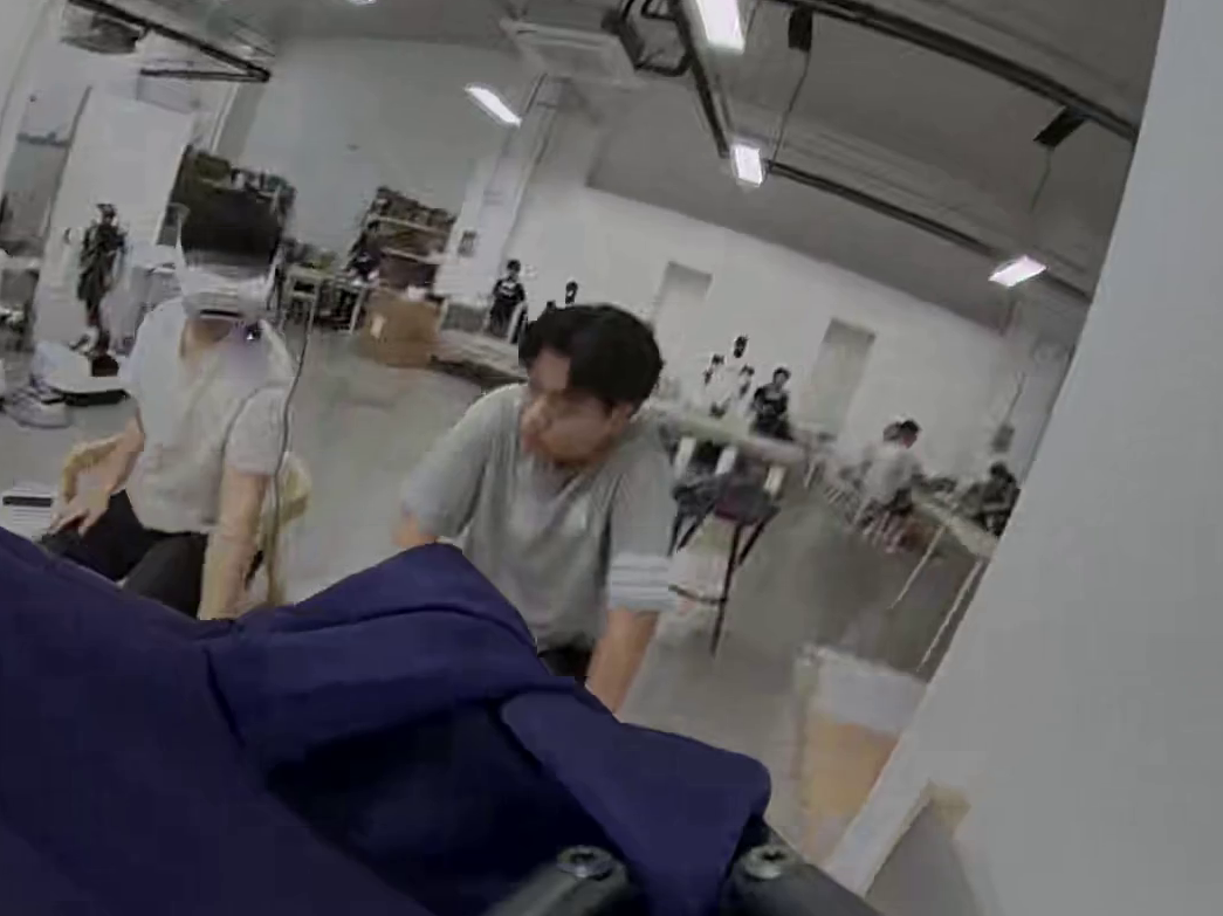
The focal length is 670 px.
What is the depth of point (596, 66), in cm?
461.9
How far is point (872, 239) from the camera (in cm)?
721.5
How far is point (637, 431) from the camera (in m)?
1.156
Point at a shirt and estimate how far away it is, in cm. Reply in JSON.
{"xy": [574, 548], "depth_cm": 116.8}
